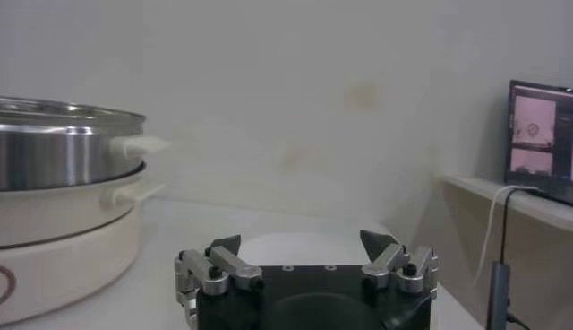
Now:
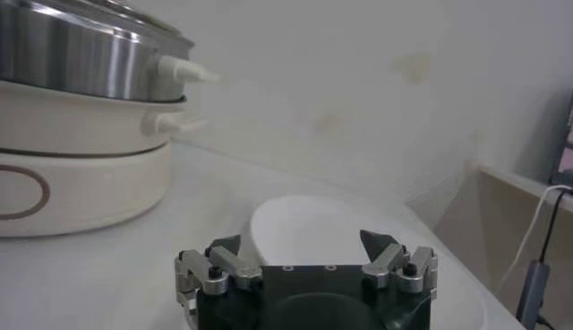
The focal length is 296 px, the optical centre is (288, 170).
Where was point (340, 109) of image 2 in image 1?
[302, 145]
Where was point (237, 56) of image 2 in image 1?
[199, 111]
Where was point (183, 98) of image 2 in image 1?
[142, 164]
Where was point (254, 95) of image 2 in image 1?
[220, 144]
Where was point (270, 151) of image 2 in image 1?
[243, 193]
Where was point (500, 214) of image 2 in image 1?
[471, 218]
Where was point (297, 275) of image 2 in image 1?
on the gripper
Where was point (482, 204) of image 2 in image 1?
[452, 211]
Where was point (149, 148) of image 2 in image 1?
[112, 220]
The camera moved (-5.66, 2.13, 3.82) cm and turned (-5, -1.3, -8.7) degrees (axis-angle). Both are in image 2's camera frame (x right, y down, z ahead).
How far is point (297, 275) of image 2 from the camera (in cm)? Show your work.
Match in image 1: it moves with the camera, so can't triangulate
Depth by eye ≈ 15.8 cm
